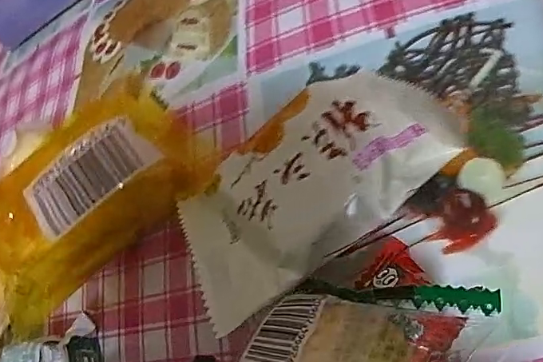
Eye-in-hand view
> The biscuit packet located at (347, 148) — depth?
~12.9 centimetres
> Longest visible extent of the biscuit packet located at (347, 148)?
~8.5 centimetres
